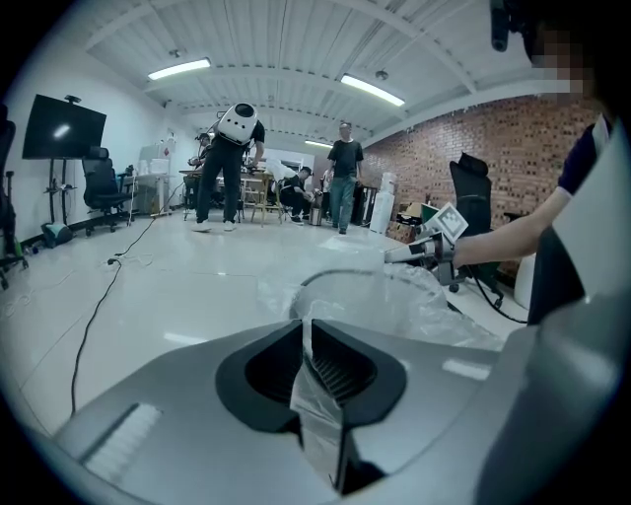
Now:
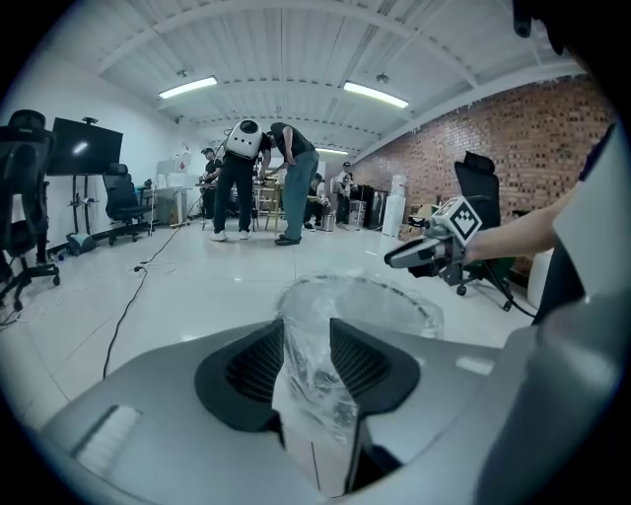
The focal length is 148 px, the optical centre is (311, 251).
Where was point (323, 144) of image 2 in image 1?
[314, 137]
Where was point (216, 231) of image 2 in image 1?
[199, 221]
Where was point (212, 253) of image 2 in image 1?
[194, 246]
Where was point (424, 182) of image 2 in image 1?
[414, 181]
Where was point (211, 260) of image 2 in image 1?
[193, 252]
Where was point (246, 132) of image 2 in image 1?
[241, 115]
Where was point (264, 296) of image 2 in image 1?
[253, 293]
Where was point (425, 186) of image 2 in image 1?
[414, 185]
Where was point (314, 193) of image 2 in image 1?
[301, 187]
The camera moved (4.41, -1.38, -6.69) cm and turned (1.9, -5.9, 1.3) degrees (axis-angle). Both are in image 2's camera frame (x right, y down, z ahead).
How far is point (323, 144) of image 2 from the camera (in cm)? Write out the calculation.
Match in image 1: (314, 137)
Lens distortion: too large to triangulate
Depth ≈ 454.9 cm
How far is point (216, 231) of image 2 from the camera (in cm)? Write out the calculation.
Match in image 1: (199, 221)
Lens distortion: too large to triangulate
Depth ≈ 146.3 cm
